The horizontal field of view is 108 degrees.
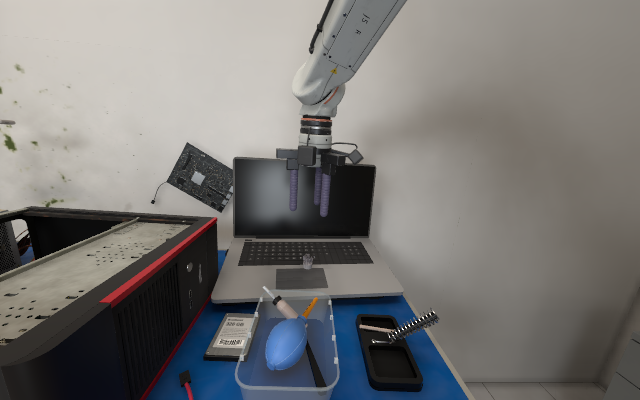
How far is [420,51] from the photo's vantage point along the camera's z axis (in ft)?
2.480

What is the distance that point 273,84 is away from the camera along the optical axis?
0.755 meters

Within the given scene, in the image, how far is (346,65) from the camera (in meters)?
0.367

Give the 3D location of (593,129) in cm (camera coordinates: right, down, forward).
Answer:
(100.3, -25.9, 85.0)

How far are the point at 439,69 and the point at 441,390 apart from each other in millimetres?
864

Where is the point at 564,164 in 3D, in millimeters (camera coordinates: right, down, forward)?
(924, -134, 876)

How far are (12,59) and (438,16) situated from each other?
4.306 ft

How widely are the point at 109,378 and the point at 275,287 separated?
29.8cm

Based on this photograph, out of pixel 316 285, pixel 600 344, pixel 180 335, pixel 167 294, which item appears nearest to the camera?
pixel 167 294

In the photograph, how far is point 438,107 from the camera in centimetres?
80.1

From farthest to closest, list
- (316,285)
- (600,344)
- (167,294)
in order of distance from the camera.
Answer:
(600,344), (316,285), (167,294)

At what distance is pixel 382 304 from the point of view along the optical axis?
54.3cm

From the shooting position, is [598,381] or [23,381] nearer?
[23,381]

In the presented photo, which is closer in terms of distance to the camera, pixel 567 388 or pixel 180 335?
pixel 180 335

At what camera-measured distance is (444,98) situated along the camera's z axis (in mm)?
795

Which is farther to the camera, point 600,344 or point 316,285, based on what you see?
point 600,344

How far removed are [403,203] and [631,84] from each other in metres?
0.893

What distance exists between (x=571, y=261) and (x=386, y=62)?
1.126m

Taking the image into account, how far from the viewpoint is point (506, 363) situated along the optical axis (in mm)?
1094

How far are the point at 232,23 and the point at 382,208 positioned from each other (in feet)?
2.559

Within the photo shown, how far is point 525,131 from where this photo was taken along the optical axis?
2.748ft

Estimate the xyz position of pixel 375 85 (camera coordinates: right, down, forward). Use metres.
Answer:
(0.185, -0.382, 0.773)

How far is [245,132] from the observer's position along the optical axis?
78.5 cm
